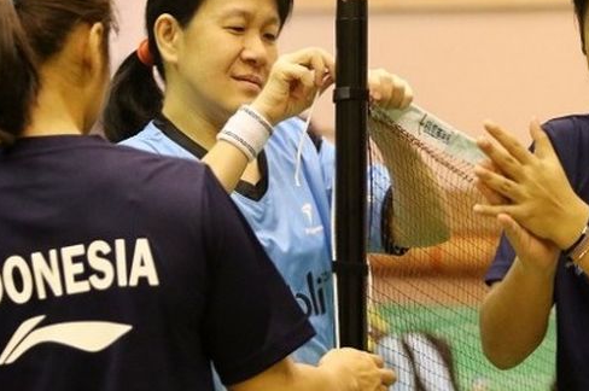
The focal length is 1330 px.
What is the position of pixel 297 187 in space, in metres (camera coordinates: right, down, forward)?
(0.01, -0.01, 2.35)

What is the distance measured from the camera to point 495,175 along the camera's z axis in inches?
74.1

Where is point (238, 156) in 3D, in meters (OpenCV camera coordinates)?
(-0.09, -0.06, 2.05)

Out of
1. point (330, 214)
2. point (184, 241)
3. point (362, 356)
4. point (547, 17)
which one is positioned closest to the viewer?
point (184, 241)

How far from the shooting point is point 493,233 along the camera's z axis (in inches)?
98.5

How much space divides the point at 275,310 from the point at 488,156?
0.40 meters

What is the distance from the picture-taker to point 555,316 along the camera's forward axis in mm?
2116

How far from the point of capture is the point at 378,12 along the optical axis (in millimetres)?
7481

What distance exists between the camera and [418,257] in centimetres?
273

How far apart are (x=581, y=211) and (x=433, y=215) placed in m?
0.57

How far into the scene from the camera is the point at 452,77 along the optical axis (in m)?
7.39

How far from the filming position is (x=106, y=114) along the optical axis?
8.29 ft

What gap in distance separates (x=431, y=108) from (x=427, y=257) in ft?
15.6

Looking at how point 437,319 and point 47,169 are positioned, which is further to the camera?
point 437,319

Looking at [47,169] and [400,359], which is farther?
[400,359]

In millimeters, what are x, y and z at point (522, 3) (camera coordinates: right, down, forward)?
(1244, -1053, 7243)

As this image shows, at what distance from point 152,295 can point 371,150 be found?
81 cm

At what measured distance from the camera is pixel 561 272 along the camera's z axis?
2018 mm

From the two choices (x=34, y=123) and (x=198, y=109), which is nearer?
(x=34, y=123)

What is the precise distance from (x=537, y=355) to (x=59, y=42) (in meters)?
1.49

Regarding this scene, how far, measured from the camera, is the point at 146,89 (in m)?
2.54

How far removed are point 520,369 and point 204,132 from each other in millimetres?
880

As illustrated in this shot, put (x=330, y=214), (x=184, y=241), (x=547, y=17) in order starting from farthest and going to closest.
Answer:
(x=547, y=17), (x=330, y=214), (x=184, y=241)
